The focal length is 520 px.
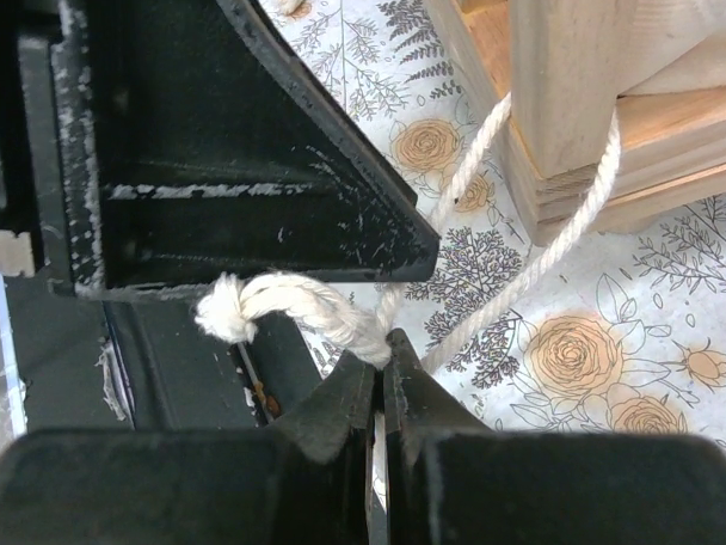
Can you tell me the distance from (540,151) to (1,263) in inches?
4.64

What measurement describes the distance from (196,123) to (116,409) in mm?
216

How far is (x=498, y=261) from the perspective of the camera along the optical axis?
0.854 ft

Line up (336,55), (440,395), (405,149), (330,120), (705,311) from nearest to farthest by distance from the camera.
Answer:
(440,395), (330,120), (705,311), (405,149), (336,55)

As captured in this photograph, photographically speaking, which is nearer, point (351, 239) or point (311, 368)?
point (351, 239)

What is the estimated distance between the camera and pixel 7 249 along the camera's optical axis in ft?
0.32

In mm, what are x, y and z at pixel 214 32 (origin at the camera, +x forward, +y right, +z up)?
(103, -29, 47)

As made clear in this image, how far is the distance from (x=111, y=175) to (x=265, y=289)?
1.49 inches

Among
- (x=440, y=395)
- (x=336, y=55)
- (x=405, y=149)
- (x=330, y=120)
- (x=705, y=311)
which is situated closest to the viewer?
(x=440, y=395)

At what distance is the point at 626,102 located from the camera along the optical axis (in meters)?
0.14

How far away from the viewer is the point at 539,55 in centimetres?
10.2

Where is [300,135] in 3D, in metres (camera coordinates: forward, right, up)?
(0.116, -0.014, 0.031)

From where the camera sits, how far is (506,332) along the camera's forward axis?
24.3 centimetres

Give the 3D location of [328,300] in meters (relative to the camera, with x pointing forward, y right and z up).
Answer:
(0.112, -0.007, -0.006)

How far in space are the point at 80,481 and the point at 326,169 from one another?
97mm

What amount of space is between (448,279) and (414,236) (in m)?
0.13

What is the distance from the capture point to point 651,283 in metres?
0.23

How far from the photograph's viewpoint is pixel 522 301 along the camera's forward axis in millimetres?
247

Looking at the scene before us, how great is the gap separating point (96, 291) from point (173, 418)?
0.18 metres

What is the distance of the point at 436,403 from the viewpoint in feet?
0.29

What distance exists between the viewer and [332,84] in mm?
347

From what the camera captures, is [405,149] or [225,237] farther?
[405,149]

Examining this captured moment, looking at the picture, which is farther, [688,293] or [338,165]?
[688,293]
